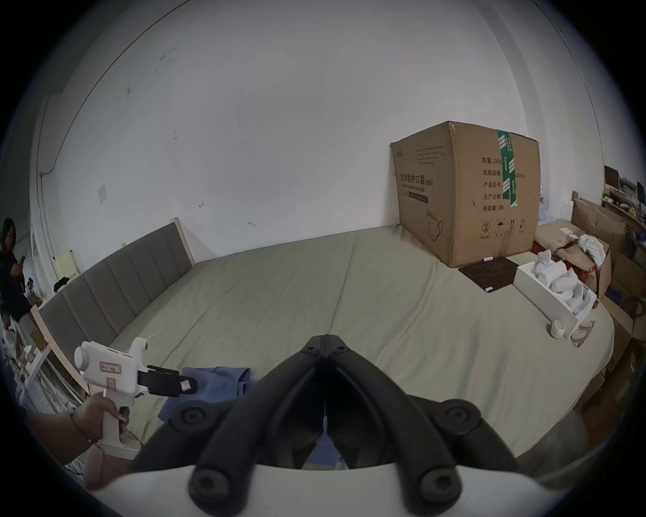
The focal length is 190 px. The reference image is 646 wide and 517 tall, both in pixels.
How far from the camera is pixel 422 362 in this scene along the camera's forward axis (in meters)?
0.310

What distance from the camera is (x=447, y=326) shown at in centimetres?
36.9

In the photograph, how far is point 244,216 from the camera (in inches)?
44.48

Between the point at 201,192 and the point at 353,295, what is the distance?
1.172 meters

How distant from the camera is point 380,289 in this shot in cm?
56.0

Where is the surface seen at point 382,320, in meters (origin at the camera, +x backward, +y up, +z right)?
(-0.445, -0.152, 0.147)

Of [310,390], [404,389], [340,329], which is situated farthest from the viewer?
[340,329]

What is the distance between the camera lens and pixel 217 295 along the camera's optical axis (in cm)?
72.3

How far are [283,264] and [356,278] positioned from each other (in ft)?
1.258

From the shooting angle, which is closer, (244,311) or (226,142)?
(244,311)

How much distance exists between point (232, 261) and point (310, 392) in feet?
3.815

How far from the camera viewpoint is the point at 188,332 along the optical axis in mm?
521

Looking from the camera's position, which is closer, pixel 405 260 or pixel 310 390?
pixel 310 390

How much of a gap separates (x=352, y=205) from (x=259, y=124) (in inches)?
28.80

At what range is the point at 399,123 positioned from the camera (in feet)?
2.785

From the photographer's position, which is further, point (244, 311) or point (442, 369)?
point (244, 311)

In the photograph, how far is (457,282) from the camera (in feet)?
1.647

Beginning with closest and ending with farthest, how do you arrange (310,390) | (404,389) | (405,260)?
(310,390) → (404,389) → (405,260)

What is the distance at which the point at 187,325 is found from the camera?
555 millimetres

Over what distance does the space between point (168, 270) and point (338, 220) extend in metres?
1.151

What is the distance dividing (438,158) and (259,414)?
740 millimetres

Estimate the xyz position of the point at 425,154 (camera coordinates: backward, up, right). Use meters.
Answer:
(-0.595, 0.400, 0.393)

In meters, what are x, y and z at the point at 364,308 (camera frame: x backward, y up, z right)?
(-0.499, -0.135, 0.112)
